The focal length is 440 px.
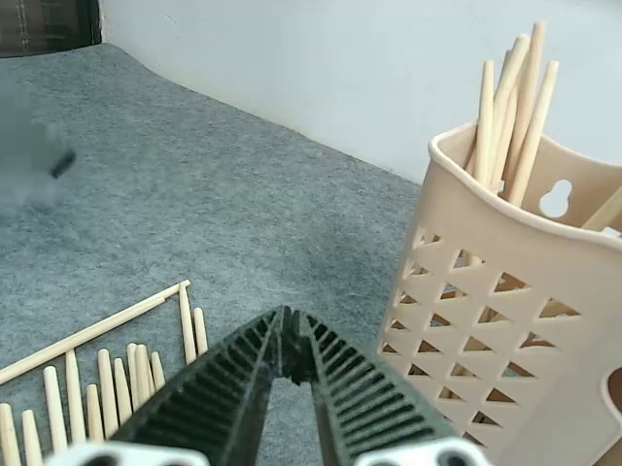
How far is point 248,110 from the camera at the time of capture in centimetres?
57.9

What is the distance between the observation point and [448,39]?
1.356 feet

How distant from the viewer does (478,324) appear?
0.520 feet

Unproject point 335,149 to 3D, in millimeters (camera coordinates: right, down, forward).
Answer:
(16, -101, 524)

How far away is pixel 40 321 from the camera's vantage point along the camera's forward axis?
0.824 ft

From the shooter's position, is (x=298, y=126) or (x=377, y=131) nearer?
(x=377, y=131)

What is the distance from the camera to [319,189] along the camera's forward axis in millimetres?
437

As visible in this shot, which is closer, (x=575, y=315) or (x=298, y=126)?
(x=575, y=315)

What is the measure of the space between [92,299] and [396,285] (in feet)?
0.638

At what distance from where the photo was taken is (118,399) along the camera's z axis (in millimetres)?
220

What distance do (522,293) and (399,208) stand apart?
29.8 cm

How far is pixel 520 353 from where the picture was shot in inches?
5.97

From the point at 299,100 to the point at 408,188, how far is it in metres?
0.174

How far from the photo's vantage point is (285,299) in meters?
0.301

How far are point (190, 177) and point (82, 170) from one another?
0.300 feet

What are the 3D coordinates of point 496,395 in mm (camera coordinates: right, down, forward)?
(66, 61, 167)

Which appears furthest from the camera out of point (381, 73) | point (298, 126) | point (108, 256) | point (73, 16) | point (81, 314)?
point (73, 16)

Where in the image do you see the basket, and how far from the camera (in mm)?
(505, 291), 147 mm
